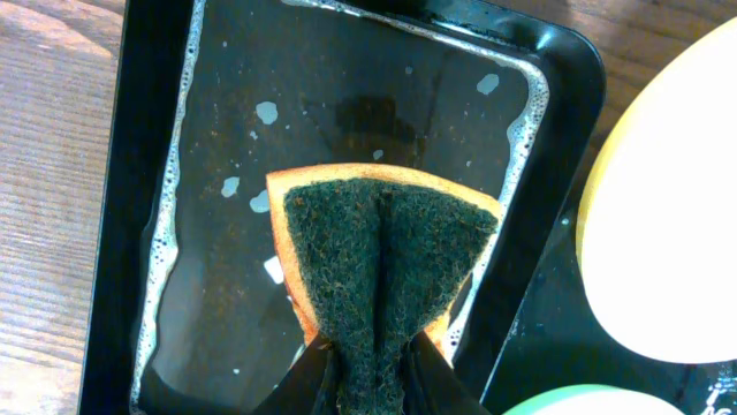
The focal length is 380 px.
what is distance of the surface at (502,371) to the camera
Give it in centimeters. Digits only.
22.0
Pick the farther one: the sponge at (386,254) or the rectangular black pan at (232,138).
rectangular black pan
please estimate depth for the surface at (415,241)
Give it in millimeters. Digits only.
87
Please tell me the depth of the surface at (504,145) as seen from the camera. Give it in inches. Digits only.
7.4
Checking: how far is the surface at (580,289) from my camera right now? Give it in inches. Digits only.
8.2
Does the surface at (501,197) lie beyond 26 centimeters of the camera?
no
